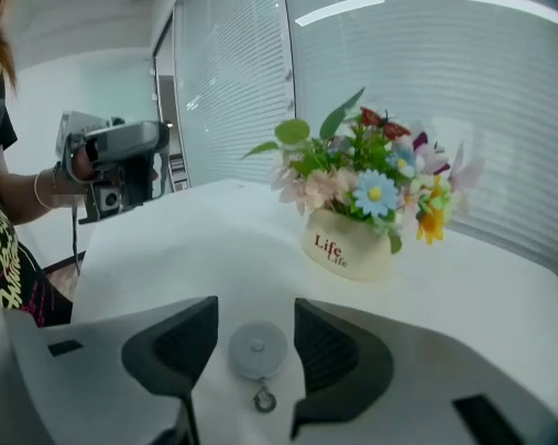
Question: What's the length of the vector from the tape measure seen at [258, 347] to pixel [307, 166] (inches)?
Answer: 7.4

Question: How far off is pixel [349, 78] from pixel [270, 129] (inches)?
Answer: 12.1

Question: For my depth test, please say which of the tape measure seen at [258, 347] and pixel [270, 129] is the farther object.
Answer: pixel [270, 129]

